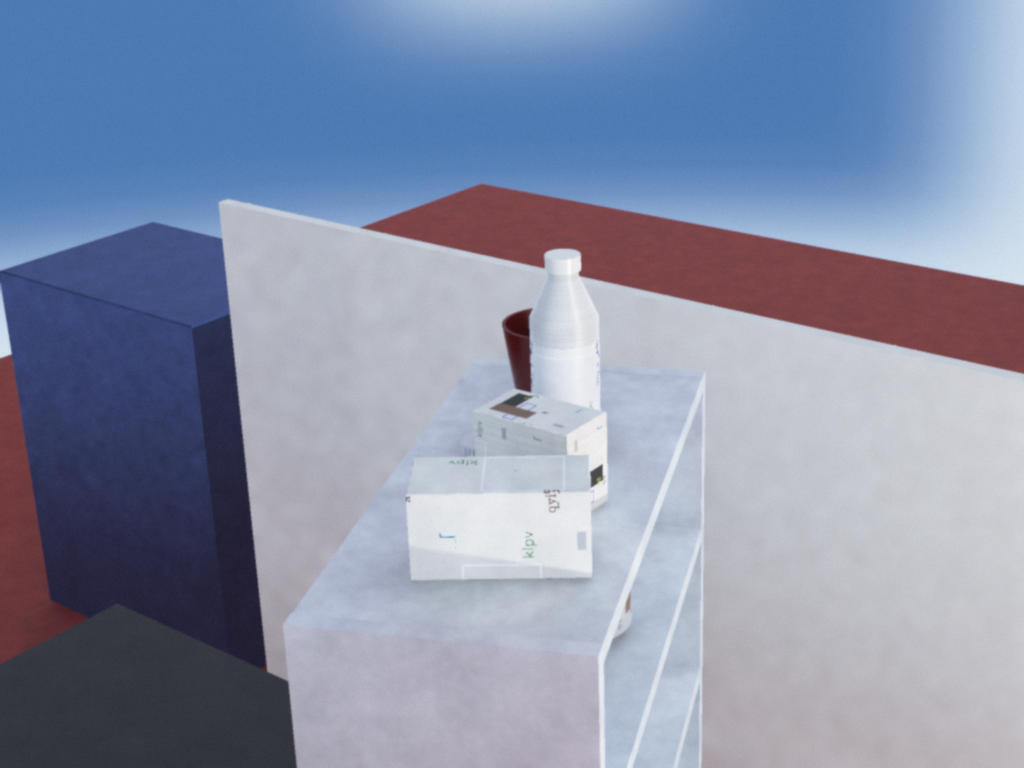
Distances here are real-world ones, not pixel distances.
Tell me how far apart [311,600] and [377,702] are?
0.091m

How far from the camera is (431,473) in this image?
1.272 meters

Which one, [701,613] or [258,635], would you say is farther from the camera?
[258,635]

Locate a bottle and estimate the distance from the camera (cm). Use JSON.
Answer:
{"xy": [565, 335], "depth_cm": 139.7}

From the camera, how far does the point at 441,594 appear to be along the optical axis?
1.246m

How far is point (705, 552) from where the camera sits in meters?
2.206

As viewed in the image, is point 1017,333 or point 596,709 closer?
point 596,709

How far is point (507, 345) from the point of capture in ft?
5.027

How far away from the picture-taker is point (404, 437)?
2.507 metres

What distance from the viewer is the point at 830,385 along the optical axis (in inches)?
78.70

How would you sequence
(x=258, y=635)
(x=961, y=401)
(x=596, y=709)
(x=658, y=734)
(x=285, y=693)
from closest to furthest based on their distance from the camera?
1. (x=596, y=709)
2. (x=658, y=734)
3. (x=961, y=401)
4. (x=285, y=693)
5. (x=258, y=635)

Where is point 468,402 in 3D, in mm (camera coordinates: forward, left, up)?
(1581, 41, -17)

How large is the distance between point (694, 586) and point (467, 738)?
0.543 m

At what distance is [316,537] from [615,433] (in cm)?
129.8

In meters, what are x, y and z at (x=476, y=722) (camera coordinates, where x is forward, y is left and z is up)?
(1.204, 0.025, -0.242)

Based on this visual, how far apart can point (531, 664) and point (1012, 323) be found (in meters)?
4.923

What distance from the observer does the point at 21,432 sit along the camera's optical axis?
17.048 feet

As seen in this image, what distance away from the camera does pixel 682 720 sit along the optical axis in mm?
1656
